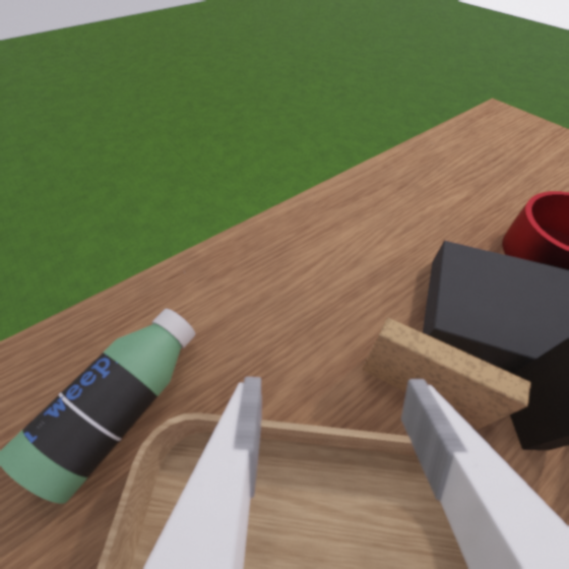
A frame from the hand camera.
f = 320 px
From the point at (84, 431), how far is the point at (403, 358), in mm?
195
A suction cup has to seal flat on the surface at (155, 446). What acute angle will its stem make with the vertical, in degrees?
90
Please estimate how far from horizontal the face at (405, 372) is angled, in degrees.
90
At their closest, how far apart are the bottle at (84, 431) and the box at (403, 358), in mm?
129
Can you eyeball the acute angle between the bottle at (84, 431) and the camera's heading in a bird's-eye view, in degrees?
32
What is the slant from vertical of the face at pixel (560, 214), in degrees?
2
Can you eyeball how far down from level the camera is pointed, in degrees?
54
